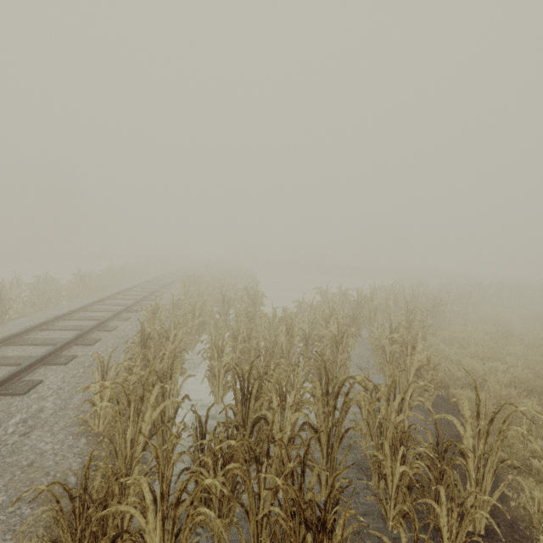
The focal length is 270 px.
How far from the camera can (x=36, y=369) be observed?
5.65m

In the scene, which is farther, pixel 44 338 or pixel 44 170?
pixel 44 170

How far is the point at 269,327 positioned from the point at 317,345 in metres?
1.83

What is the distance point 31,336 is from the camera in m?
7.52

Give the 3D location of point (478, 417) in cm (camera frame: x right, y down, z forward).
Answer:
(260, 182, 340)

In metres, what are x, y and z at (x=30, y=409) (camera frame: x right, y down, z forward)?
(-3.89, 2.23, 4.39)

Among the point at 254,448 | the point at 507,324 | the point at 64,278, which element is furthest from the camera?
the point at 64,278

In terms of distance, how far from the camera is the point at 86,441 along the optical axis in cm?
400

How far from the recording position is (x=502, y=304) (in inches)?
771

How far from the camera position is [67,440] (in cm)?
391

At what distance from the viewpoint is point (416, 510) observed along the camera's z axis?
12.3 feet

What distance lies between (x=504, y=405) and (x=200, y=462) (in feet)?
12.4

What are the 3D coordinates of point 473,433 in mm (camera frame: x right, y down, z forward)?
(3846, 3072, 5160)

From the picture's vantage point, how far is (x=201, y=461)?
10.9 ft

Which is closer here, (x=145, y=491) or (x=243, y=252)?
(x=145, y=491)

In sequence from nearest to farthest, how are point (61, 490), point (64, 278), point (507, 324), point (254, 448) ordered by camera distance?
point (254, 448) → point (61, 490) → point (507, 324) → point (64, 278)

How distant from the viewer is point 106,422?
13.9 feet

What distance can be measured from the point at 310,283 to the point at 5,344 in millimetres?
28498

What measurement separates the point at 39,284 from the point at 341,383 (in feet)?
50.2

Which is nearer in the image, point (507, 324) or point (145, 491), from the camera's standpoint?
point (145, 491)

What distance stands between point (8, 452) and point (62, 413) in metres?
0.88
